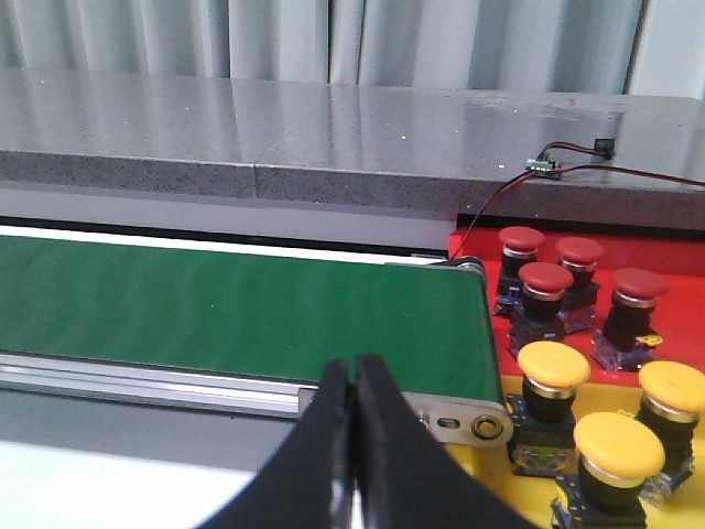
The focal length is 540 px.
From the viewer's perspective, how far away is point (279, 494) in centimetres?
6.8

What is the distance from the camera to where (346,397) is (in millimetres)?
94

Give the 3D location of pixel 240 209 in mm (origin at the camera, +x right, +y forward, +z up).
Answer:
(-123, 615, 48)

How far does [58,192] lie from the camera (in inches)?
25.20

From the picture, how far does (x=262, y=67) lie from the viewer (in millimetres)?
1062

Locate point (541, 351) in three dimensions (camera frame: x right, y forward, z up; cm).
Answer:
(11.1, 31.5, -5.7)

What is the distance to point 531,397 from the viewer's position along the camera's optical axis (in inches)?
12.30

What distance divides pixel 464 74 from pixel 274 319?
0.83 m

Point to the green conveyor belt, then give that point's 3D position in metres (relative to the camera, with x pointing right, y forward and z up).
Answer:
[219,309], at (-0.087, 0.364, -0.038)

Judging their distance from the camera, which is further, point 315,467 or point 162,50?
point 162,50

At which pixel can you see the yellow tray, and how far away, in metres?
[529,494], 0.318 metres

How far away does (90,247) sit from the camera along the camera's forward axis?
0.45 meters

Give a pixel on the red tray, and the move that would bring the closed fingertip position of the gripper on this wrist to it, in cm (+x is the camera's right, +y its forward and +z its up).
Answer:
(472, 245), offset (12.9, 46.7, 3.9)

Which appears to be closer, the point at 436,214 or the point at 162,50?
the point at 436,214

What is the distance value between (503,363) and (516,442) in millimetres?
109

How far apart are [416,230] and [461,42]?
0.58m

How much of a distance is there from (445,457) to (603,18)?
1.14 metres

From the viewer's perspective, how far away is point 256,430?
35.6 cm

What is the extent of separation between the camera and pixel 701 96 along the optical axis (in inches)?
40.89

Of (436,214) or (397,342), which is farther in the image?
(436,214)
